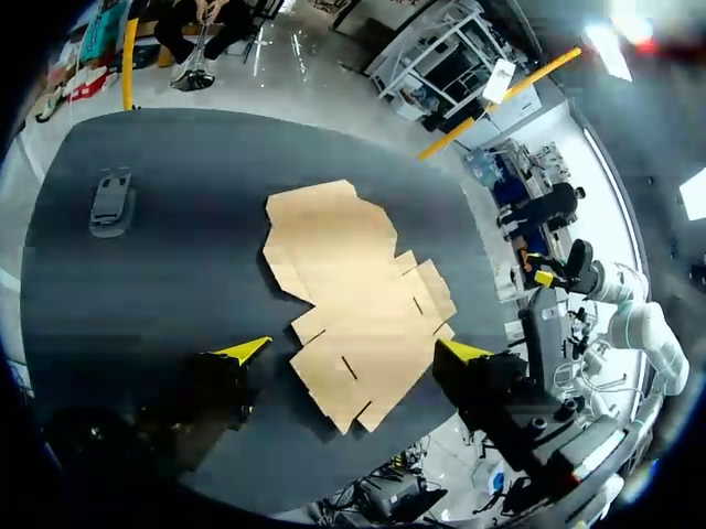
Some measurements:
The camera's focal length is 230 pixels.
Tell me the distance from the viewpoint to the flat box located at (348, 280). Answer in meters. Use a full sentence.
The flat box located at (348, 280) has a depth from the camera of 0.366 metres.
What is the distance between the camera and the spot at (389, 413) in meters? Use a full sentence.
From where the picture was taken, the spot at (389, 413) is about 0.325 metres away.
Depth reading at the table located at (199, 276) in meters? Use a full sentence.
The table located at (199, 276) lies at roughly 0.243 metres from the camera.
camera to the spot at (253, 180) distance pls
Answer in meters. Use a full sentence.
The range from the camera to the spot at (253, 180) is 0.328 metres.
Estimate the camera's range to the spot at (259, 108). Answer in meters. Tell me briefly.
The scene depth at the spot at (259, 108) is 1.331 metres.
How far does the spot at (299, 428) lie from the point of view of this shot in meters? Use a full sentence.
Relative to the camera, the spot at (299, 428) sits at a depth of 0.245 metres.
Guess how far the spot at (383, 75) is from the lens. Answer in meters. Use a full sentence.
The camera sees the spot at (383, 75) at a depth of 2.347 metres.
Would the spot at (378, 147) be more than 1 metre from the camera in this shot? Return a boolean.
false
